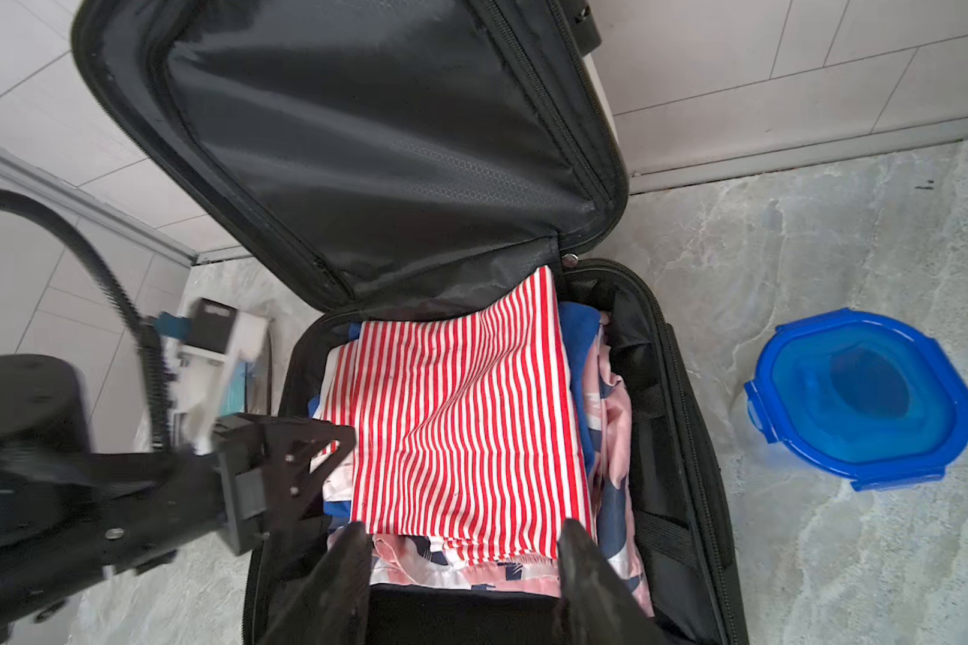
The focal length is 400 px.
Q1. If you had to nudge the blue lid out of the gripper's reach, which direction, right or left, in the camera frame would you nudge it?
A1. right

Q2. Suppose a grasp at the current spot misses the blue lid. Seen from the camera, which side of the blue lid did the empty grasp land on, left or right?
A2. left

